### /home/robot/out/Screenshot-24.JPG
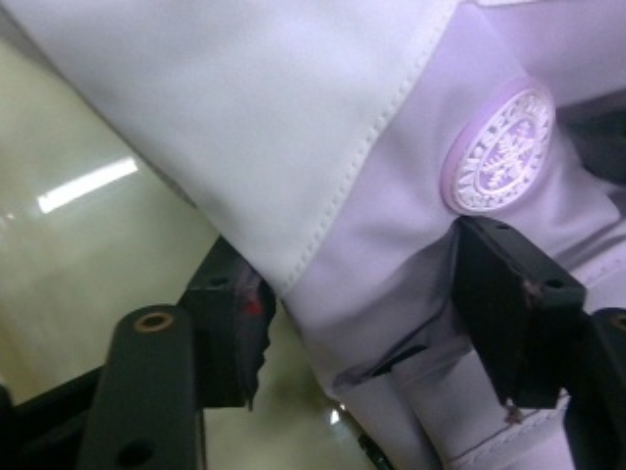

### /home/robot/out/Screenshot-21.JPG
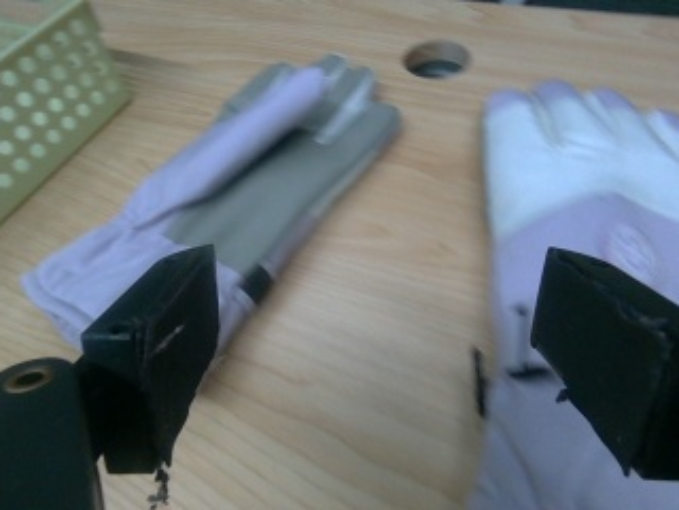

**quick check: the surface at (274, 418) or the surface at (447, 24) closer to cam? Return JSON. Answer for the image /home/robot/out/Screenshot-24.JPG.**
{"answer": "surface at (447, 24)"}

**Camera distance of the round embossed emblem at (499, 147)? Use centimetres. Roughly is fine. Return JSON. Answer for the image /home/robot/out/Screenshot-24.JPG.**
{"answer_cm": 8}

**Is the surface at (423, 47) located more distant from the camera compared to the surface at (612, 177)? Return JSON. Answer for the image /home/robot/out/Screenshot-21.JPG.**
{"answer": true}

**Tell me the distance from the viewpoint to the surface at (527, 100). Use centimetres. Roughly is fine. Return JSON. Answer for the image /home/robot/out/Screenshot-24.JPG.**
{"answer_cm": 8}

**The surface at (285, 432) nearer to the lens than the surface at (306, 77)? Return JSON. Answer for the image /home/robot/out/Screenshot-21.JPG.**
{"answer": true}

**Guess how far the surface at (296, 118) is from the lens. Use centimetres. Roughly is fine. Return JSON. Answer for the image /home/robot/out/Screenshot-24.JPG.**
{"answer_cm": 7}

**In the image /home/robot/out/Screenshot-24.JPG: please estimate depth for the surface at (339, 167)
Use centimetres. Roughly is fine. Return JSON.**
{"answer_cm": 8}

